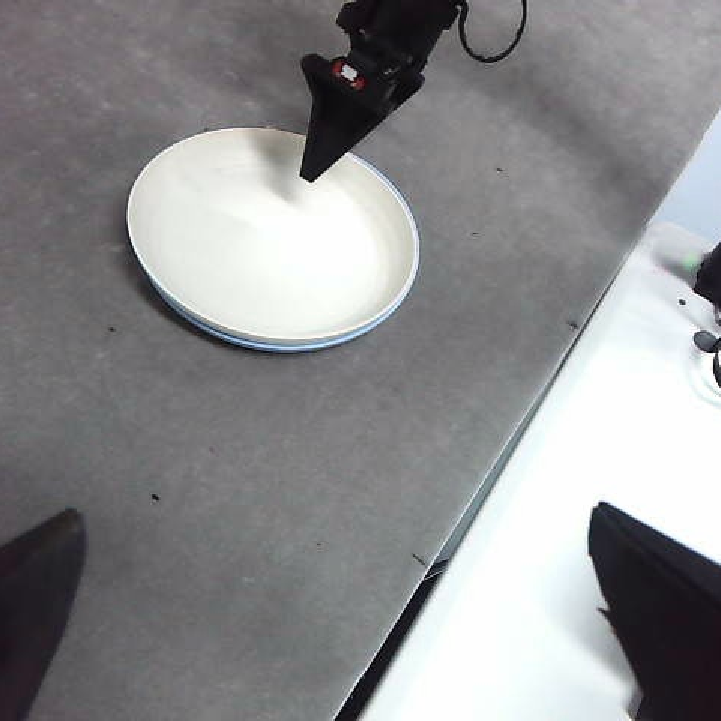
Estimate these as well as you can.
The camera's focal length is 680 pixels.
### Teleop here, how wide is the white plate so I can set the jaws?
Approximately 20.7 cm

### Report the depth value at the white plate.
Approximately 49.5 cm

